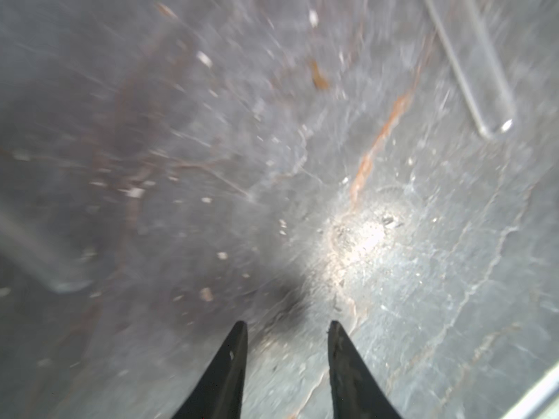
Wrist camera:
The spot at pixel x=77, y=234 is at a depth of 10.6 cm.
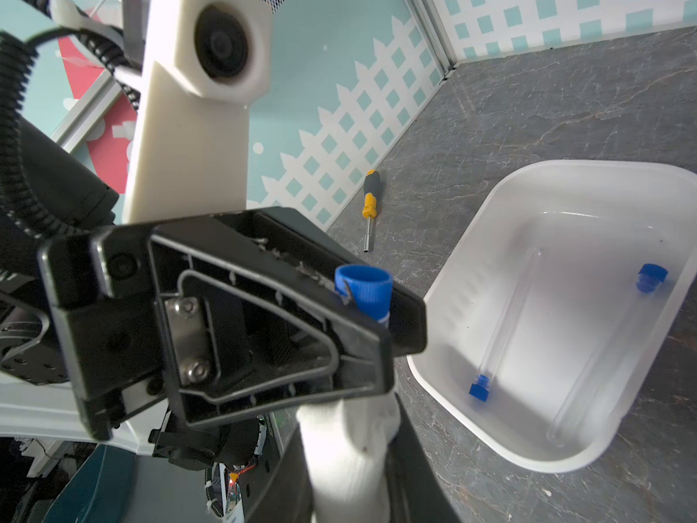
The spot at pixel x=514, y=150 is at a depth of 41.8 cm.
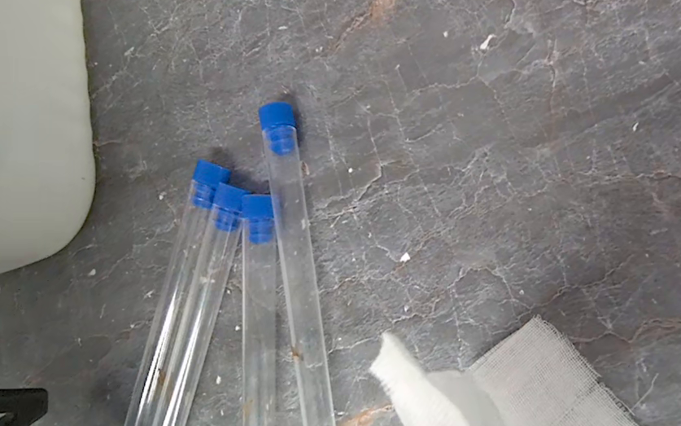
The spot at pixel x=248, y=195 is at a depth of 28.0 cm.
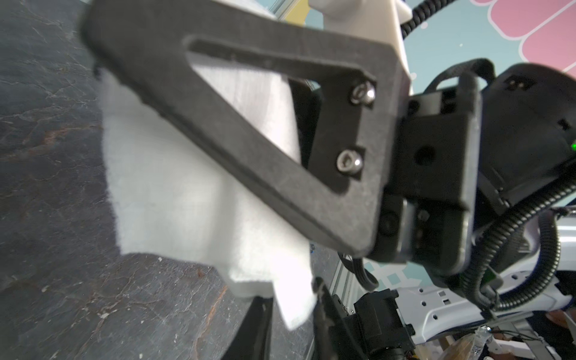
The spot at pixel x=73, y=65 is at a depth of 28.6 cm.
